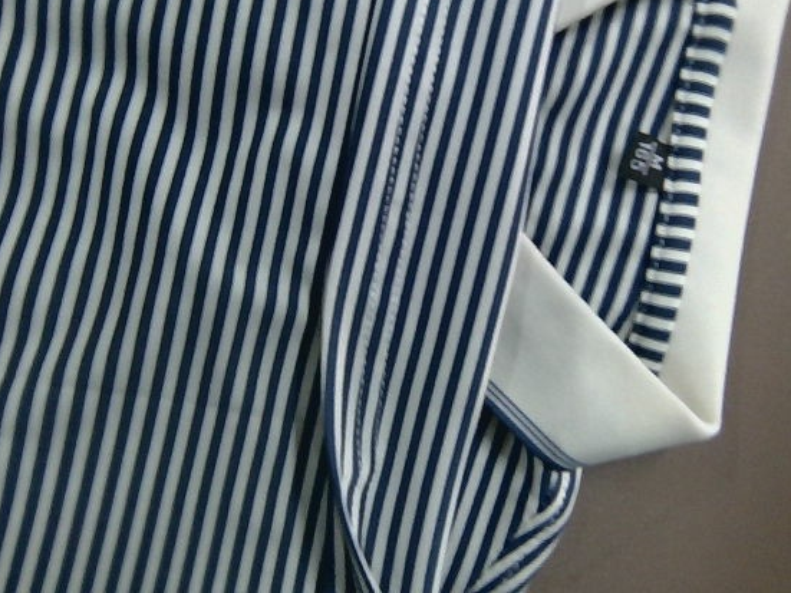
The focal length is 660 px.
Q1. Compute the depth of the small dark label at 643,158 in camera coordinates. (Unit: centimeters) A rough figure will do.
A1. about 19 cm

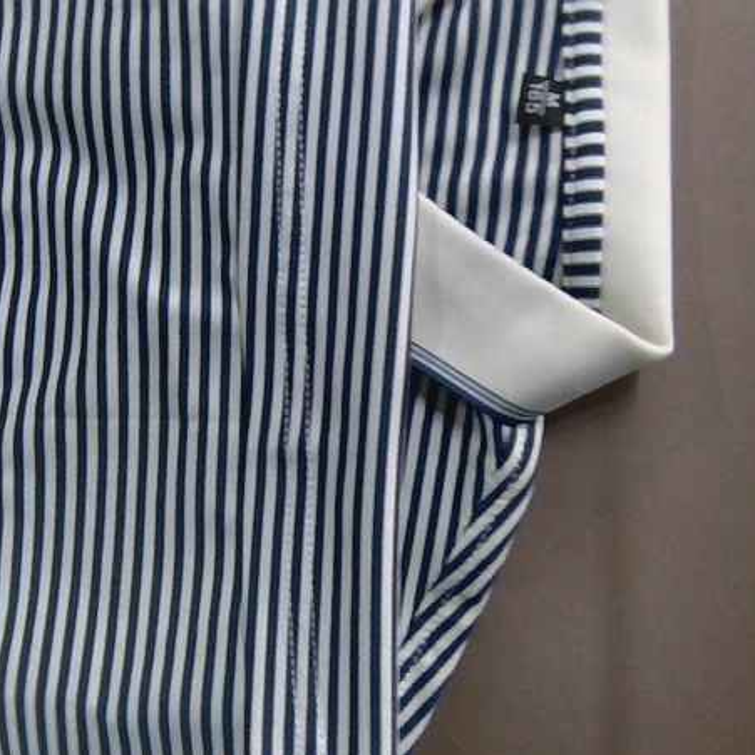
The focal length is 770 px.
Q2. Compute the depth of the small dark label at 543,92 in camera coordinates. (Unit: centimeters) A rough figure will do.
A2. about 22 cm

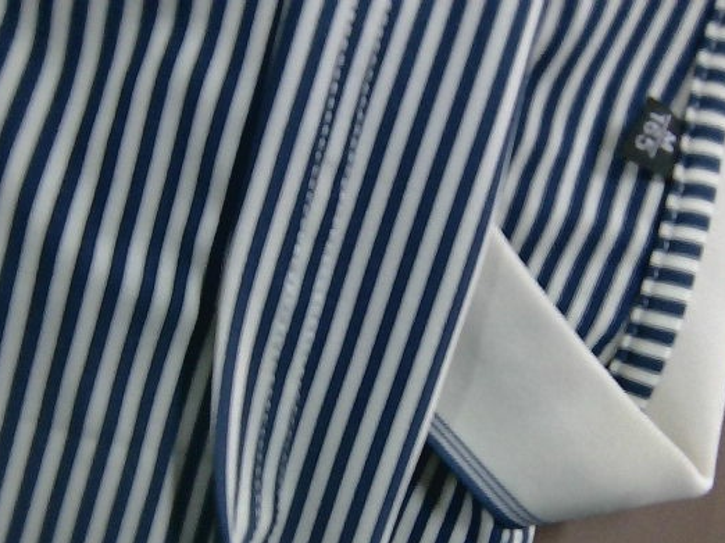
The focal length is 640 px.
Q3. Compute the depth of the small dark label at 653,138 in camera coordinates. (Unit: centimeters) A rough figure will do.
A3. about 14 cm

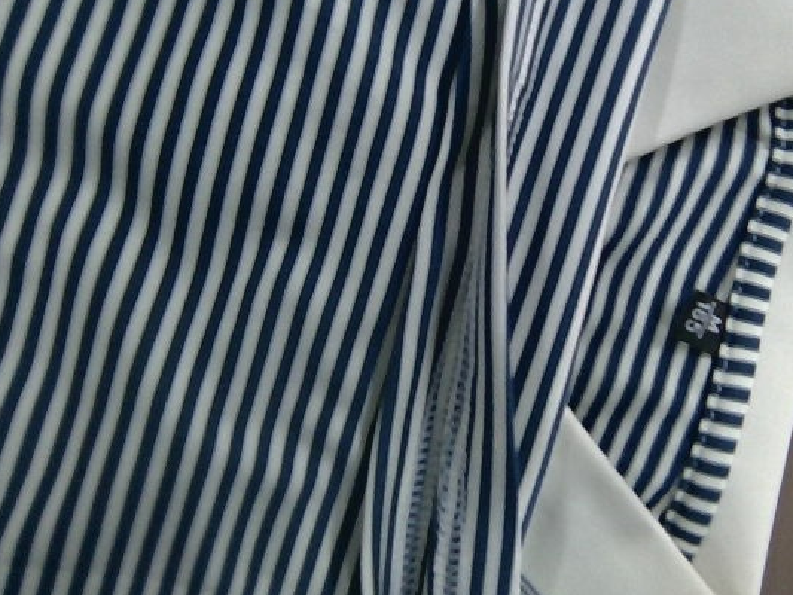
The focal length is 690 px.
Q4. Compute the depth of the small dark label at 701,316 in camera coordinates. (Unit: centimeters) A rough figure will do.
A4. about 18 cm

